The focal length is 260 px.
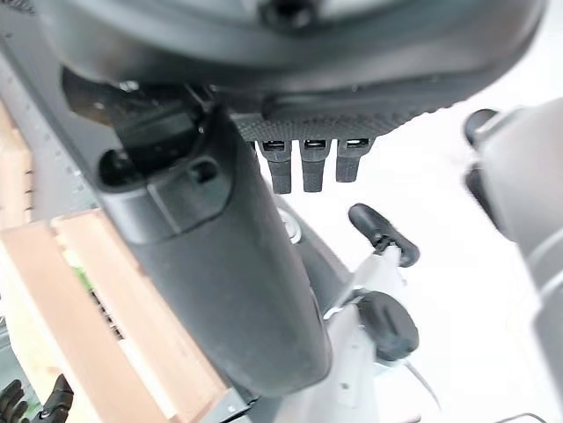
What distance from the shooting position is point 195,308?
6.6 centimetres

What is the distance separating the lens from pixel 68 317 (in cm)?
35.7

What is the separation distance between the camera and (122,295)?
406 millimetres

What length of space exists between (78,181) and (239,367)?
557 millimetres

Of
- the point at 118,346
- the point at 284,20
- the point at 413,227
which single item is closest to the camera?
the point at 284,20

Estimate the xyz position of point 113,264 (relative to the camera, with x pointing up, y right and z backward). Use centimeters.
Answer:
(-7.2, -26.5, -42.6)

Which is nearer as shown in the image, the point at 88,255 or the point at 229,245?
the point at 229,245

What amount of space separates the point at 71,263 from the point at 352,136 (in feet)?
1.54

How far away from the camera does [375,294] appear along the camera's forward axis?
35.9 cm

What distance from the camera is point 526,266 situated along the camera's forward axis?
15.4cm

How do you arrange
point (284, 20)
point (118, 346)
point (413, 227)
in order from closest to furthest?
point (284, 20), point (118, 346), point (413, 227)

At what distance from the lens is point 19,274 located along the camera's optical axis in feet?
1.18

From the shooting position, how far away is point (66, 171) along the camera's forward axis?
505mm

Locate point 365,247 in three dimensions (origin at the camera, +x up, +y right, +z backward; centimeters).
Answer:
(-6.8, 22.0, -65.9)

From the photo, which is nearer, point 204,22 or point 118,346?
point 204,22

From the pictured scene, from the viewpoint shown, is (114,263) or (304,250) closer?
(114,263)

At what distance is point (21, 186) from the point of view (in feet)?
1.97

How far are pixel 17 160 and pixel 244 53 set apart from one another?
776 millimetres

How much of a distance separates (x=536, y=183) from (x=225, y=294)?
220 millimetres

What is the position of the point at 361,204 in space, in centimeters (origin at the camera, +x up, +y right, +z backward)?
(3.9, 20.2, -63.7)

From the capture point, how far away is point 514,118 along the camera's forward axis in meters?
0.21

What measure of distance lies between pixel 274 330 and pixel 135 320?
40.3 cm

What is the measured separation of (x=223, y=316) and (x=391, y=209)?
0.61 metres
